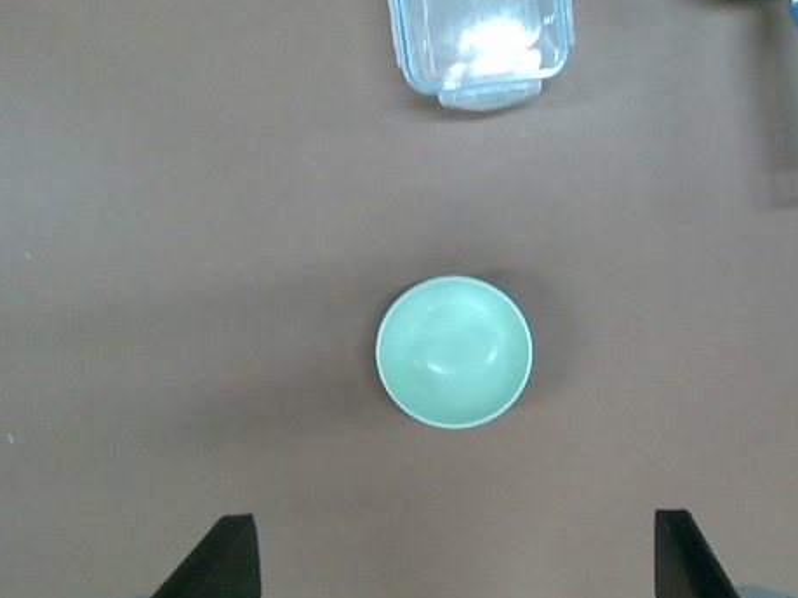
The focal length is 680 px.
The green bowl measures 13.8cm across.
